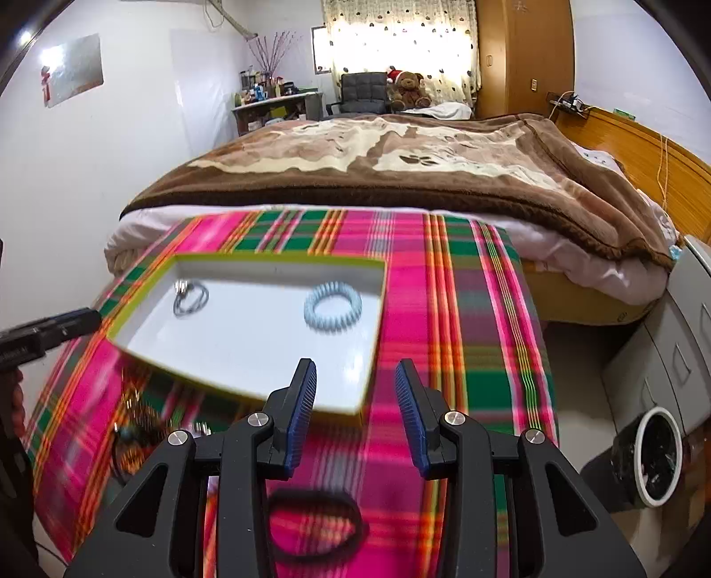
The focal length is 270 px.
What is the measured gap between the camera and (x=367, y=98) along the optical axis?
6.273 ft

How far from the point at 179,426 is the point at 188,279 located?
0.20 m

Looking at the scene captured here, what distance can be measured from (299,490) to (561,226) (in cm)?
58.6

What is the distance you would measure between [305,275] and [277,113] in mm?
2531

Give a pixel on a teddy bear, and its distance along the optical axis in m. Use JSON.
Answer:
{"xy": [409, 89], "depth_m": 1.828}

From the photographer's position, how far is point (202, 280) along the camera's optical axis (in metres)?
0.30

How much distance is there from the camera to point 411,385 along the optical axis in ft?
0.32

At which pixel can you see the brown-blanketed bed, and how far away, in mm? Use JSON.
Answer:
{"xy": [400, 164], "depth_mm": 761}

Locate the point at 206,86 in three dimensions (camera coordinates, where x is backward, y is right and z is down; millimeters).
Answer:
(-1455, -1174, -1693)

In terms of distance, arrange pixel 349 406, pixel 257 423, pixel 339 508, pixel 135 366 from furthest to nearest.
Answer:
1. pixel 135 366
2. pixel 349 406
3. pixel 339 508
4. pixel 257 423

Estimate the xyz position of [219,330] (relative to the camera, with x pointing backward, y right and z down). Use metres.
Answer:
(-0.244, -0.131, 0.031)

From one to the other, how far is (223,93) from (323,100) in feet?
3.11

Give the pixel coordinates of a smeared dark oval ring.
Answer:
[313,523]

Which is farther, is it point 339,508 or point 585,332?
point 585,332

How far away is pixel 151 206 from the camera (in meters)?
0.60

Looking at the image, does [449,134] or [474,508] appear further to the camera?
[449,134]

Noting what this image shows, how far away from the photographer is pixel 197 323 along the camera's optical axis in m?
0.25

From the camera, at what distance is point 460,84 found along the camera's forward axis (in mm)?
1724

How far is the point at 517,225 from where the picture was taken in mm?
438

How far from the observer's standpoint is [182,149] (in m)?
1.46
